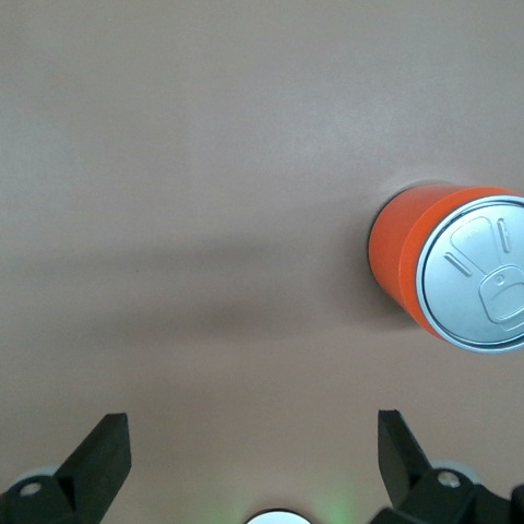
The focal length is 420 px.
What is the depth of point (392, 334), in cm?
65.4
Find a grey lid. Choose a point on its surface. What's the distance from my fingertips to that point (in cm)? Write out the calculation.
Where the fingertips would meet: pixel (254, 417), depth ≈ 16.4 cm
Grey lid: pixel (499, 262), depth ≈ 42.3 cm
Ahead = object depth - fingertip depth = 42.3 - 16.4 = 25.9 cm
Right of the fingertips ≈ 23.0 cm
Down from the fingertips ≈ -6.1 cm
Total distance = √(ahead² + right² + down²) = √(25.9² + 23.0² + (-6.1)²) = 35.2 cm
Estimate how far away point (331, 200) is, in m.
0.614
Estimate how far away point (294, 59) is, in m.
0.575
